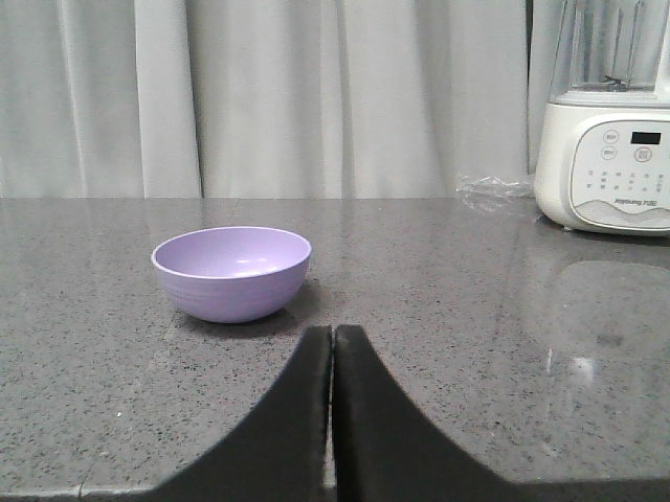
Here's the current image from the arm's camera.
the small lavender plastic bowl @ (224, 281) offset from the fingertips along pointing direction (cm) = 25
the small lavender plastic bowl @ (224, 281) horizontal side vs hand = left
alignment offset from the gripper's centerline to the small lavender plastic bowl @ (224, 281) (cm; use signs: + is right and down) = [-8, 10]
